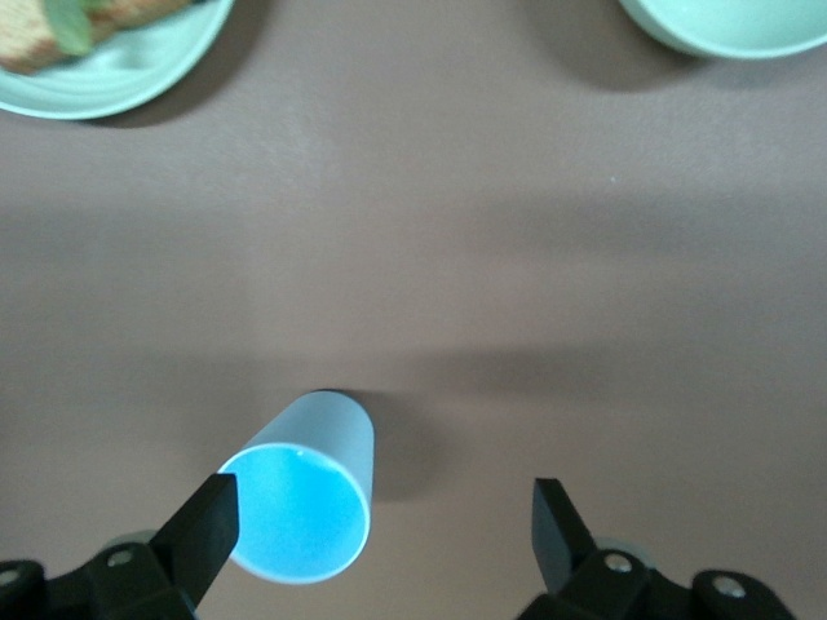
Operator: From the wrist camera view, is the plate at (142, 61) on the gripper's left side? (yes/no)
Robot: Yes.
Operator: How far is it, along the gripper's heading, from the fingertips to the plate? Answer in cm. Leave out the unit.
Robot: 10.6
Operator: Relative to the gripper, how far over to the left or right is the pale green bowl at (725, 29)? Answer in cm.
Robot: 15.1 to the right
Operator: Quick one: fingertip distance to the paler blue cup at (303, 472)? Answer in cm. Leave out the unit.
Robot: 16.3
Operator: How much does the wrist need to advance for the fingertips to be even with the pale green bowl? Answer in cm. Leave out the unit.
Robot: 8.0
